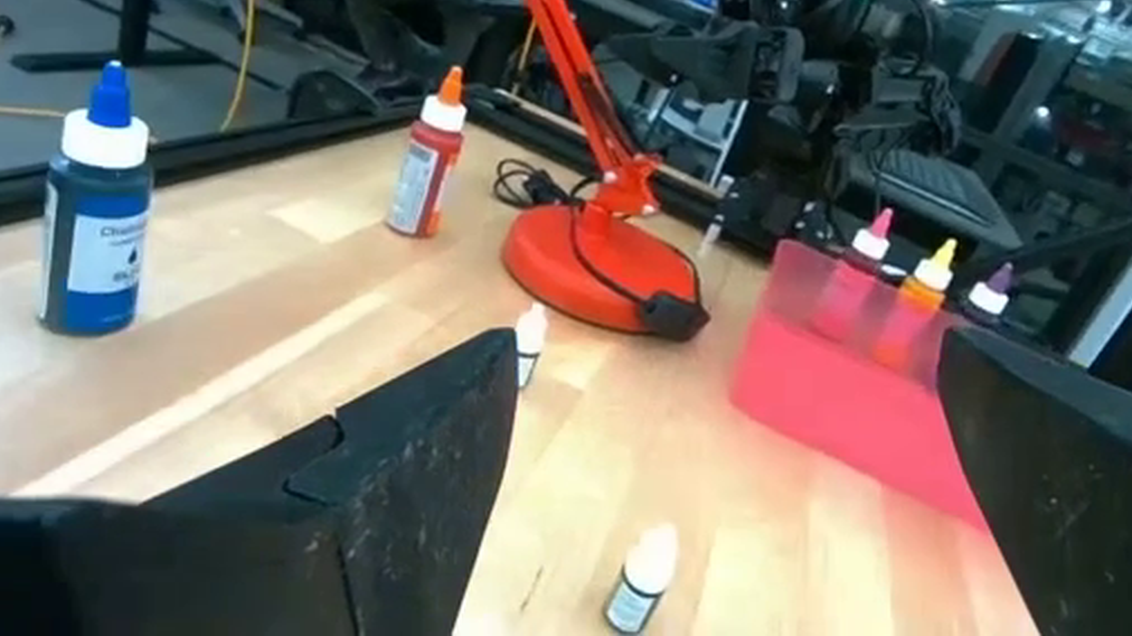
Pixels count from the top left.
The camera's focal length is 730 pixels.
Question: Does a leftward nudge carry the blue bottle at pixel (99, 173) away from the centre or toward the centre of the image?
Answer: Away from the centre

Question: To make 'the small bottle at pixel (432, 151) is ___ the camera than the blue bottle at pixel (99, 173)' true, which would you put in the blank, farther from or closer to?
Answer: Farther from

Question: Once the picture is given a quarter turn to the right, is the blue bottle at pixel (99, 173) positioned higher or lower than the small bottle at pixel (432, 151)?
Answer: Higher

